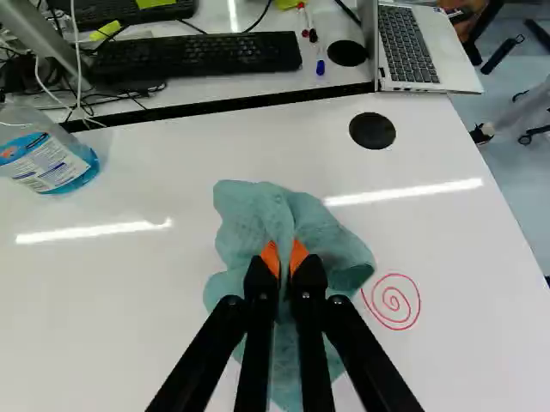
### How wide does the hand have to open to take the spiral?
about 79mm

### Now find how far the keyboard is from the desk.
about 123mm

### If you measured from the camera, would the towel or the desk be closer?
the towel

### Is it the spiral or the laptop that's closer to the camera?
the spiral

